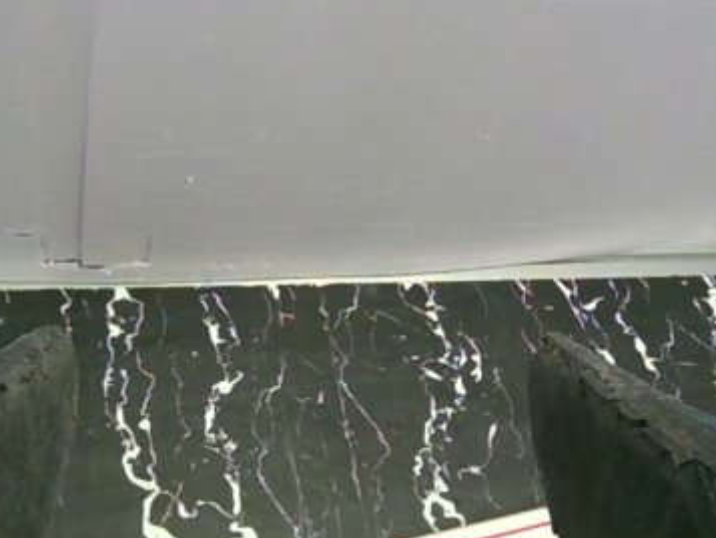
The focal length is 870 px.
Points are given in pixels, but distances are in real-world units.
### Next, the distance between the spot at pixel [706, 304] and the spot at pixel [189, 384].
I get 41.6 centimeters.

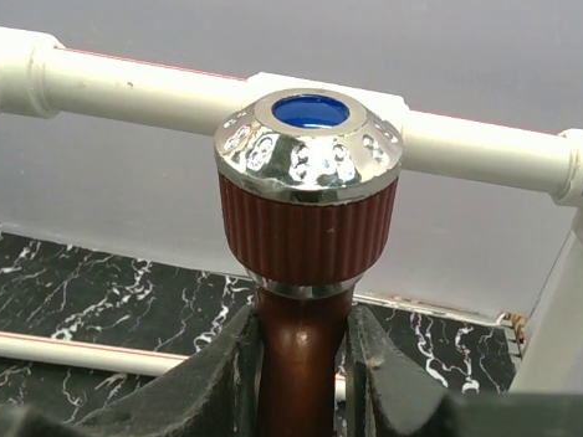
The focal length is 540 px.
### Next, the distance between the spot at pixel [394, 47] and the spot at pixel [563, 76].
I get 19.0 centimeters.

